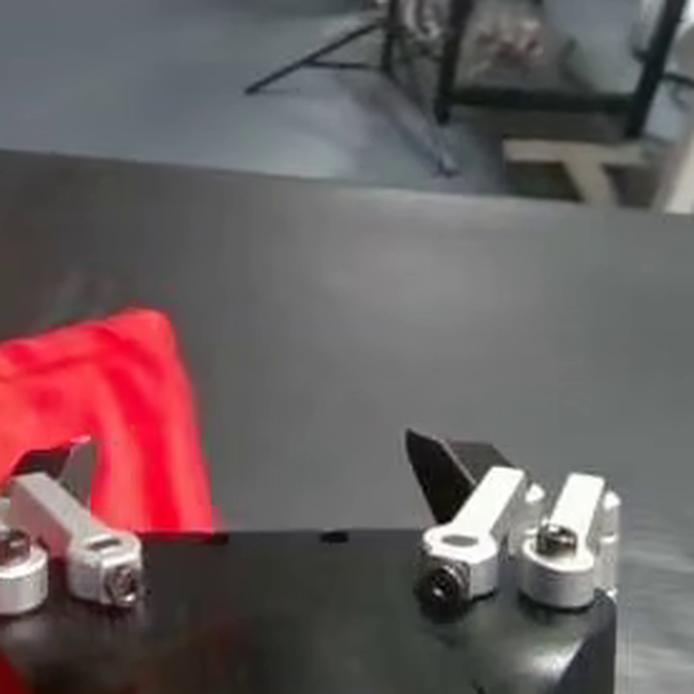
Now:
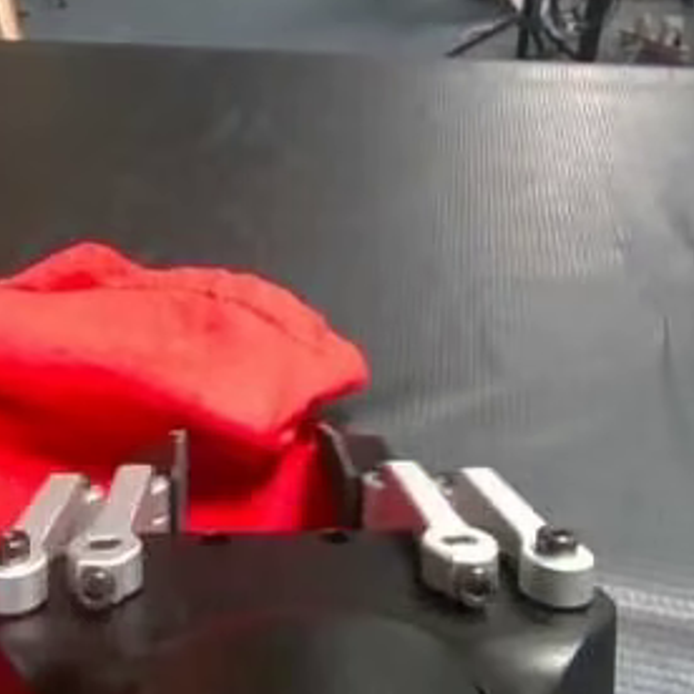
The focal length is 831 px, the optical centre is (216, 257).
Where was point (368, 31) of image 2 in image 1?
[231, 22]
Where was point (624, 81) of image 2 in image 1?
[557, 231]
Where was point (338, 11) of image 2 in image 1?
out of view
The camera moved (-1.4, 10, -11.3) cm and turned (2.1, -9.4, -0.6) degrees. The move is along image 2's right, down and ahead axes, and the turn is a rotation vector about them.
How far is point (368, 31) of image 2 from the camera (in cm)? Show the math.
Match in image 1: (231, 22)
Lens distortion: small
Without the rotation = (231, 22) rotated by (-2.1, 9.4, 0.6) degrees = (371, 52)
Parallax in y = 52 − 31 = 21 px
Pixels from centre = 52 − 257 = -205 px
Depth = (focal length × move down − pixels from centre × move ahead) / parallax = (831 × 10 − (-205) × (-11.3)) / 21 = (8310 − 2316.5) / 21 = 5993.5 / 21 = 285.4 cm
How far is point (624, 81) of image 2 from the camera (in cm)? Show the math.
Match in image 1: (557, 231)
Lens distortion: small
Without the rotation = (557, 231) rotated by (-2.1, 9.4, 0.6) degrees = (729, 265)
Parallax in y = 265 − 81 = 184 px
Pixels from centre = 265 − 257 = 8 px
Depth = (focal length × move down − pixels from centre × move ahead) / parallax = (831 × 10 − 8 × (-11.3)) / 184 = (8310 − (-90.4)) / 184 = 8400.4 / 184 = 45.7 cm
